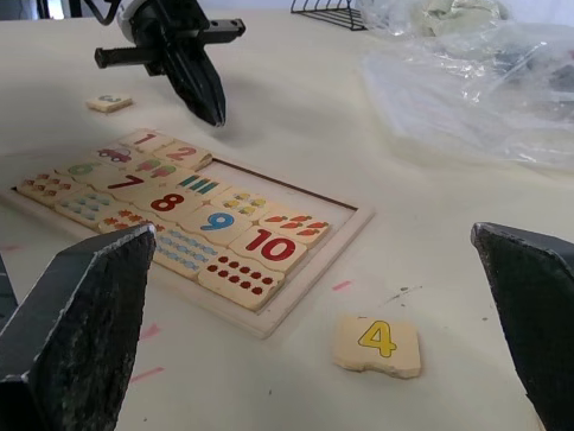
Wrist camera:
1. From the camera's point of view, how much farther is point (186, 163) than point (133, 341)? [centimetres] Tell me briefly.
About 23.6 cm.
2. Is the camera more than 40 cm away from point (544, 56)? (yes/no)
Yes.
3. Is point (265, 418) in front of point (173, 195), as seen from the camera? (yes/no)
Yes.
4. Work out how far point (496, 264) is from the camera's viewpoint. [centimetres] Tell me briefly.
9.3 cm.
